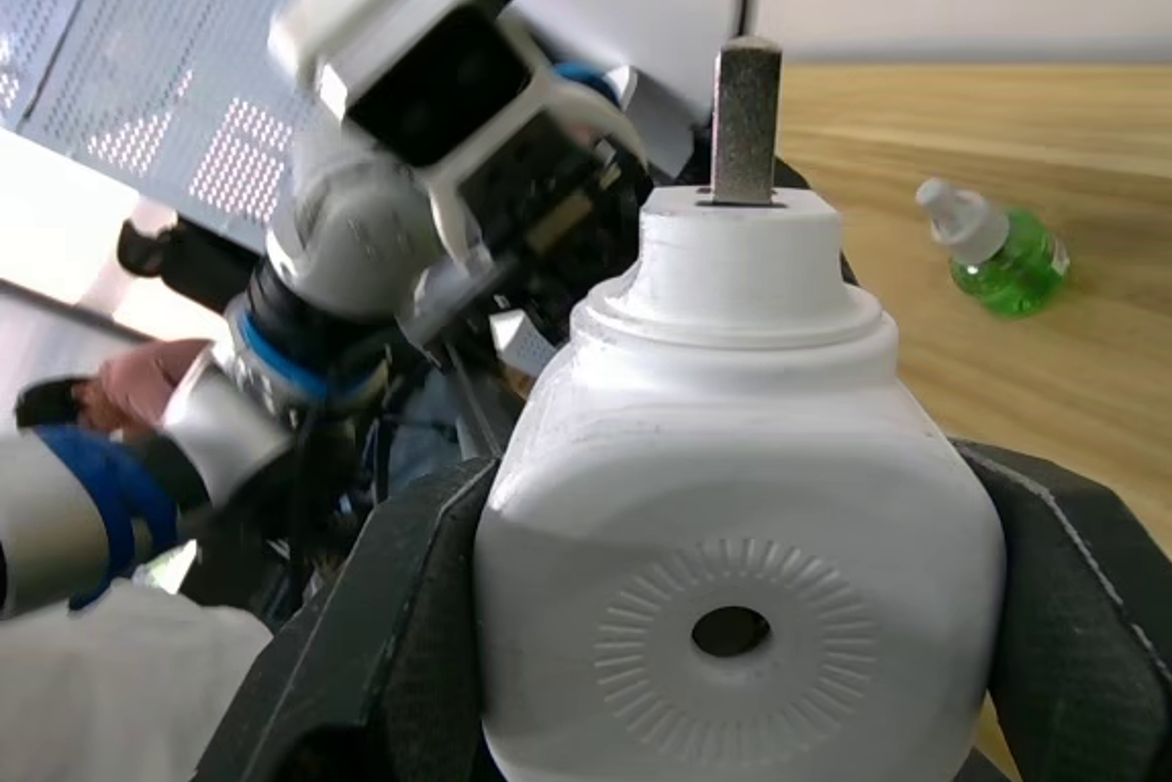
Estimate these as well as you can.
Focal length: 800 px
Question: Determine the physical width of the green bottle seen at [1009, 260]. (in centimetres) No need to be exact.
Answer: 4 centimetres

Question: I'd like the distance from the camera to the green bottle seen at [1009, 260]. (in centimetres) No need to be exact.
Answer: 35 centimetres

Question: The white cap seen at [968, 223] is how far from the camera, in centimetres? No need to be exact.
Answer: 34 centimetres

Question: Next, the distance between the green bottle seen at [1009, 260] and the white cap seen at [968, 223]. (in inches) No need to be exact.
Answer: 1 inch

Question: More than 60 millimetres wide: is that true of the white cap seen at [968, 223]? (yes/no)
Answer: no

